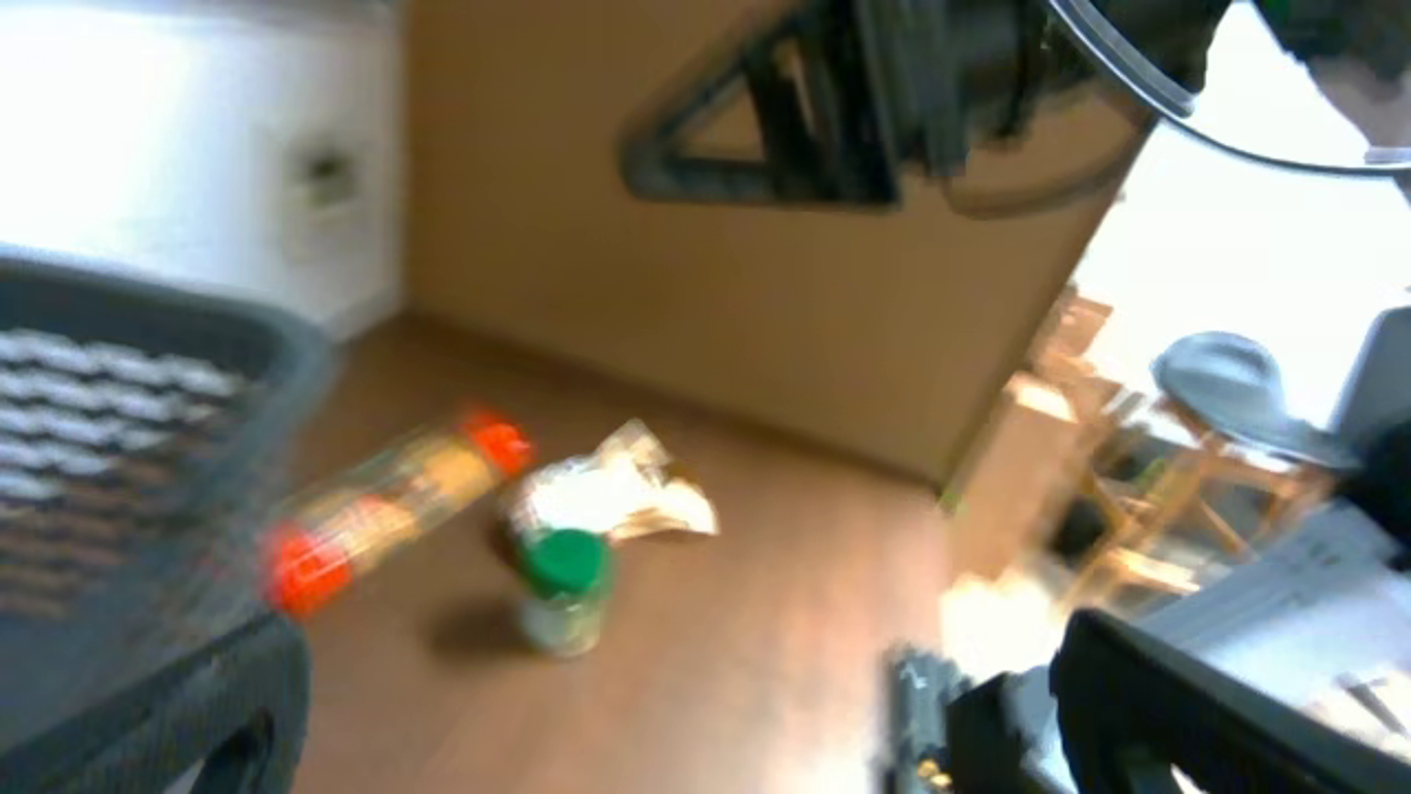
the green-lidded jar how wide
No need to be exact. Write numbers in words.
Fifty-seven millimetres.
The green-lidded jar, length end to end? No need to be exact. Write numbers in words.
One hundred one millimetres.
